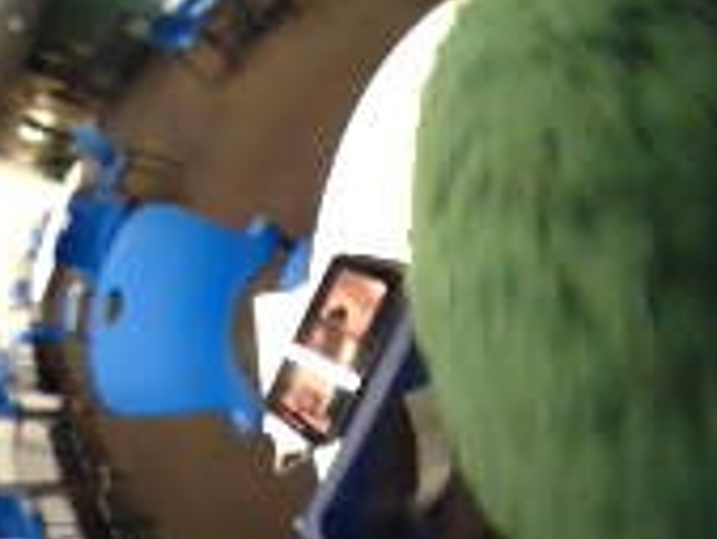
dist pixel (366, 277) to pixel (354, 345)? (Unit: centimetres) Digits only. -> 4.9
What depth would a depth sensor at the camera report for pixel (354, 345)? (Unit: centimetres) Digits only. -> 22.5
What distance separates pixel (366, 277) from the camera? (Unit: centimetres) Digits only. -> 24.1
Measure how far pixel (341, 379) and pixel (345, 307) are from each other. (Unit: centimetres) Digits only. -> 5.2
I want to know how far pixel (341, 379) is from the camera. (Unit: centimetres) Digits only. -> 22.1
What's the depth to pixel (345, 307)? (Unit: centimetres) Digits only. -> 24.1
